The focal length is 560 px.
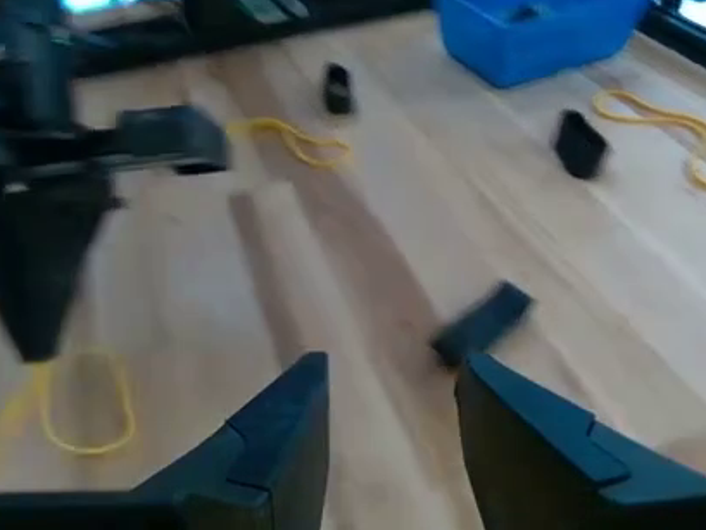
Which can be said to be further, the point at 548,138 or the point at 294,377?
the point at 548,138

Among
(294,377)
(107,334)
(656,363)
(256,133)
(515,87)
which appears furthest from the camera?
(515,87)

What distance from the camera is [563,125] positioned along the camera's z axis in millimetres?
389

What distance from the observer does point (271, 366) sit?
0.910ft

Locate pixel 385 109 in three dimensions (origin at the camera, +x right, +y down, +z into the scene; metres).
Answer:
(0.026, -0.122, 0.443)

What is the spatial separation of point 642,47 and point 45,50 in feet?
1.559

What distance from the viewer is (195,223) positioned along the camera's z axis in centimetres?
35.7

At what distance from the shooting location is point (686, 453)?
23.6cm

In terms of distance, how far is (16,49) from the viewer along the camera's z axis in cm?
20.9

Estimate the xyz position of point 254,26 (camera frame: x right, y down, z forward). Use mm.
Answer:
(-93, -226, 534)

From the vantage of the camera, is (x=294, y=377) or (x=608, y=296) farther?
(x=608, y=296)

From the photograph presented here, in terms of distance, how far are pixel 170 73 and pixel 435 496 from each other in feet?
1.430

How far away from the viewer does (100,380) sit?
0.902 feet

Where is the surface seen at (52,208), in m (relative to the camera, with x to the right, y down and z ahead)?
(-0.124, -0.023, 0.229)

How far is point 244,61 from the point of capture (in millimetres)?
517

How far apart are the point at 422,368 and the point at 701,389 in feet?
0.421

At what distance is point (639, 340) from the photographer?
0.911ft

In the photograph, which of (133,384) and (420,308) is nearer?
(133,384)

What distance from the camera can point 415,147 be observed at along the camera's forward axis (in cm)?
40.4

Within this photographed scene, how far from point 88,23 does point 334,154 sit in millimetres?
330

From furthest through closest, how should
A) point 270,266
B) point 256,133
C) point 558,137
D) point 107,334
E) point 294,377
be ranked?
point 256,133 → point 558,137 → point 270,266 → point 107,334 → point 294,377

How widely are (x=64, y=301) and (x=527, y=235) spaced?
0.250 meters

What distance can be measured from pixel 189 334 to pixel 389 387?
0.110 meters
